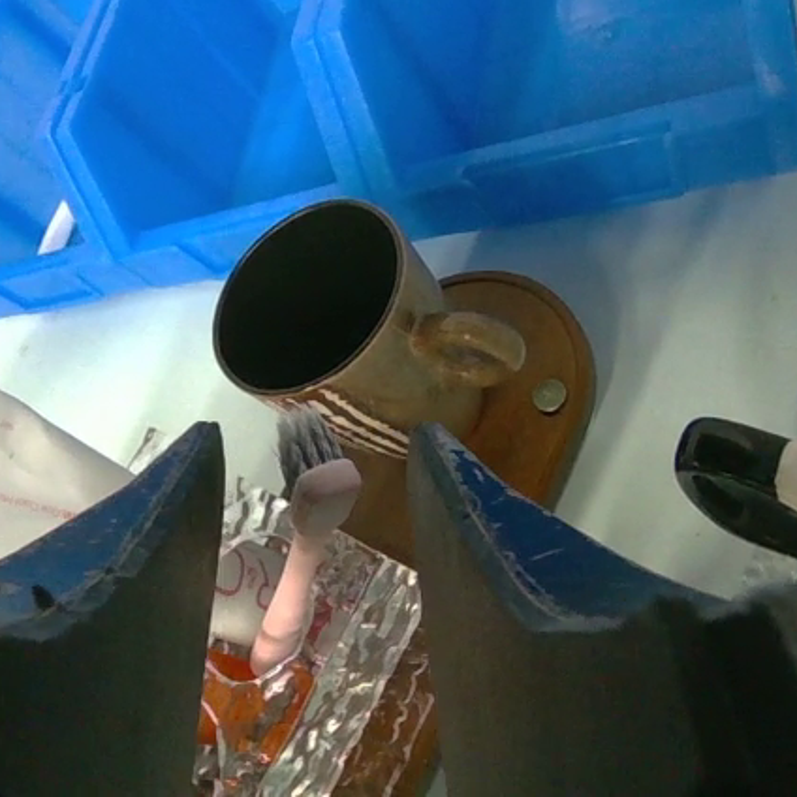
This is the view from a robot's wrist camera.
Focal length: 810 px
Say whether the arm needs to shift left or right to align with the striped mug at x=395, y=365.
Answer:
Right.
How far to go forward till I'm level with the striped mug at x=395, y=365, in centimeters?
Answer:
About 5.8 centimeters.
